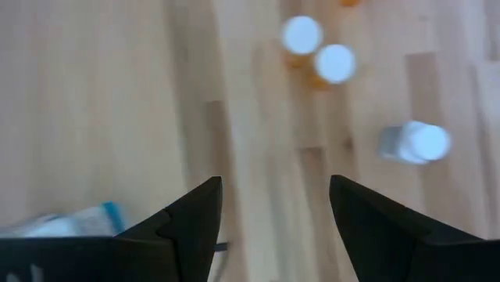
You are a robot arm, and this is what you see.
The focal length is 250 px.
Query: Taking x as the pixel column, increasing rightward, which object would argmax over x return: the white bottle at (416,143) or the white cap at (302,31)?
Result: the white bottle
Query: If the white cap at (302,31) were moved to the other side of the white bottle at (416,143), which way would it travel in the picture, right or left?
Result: right
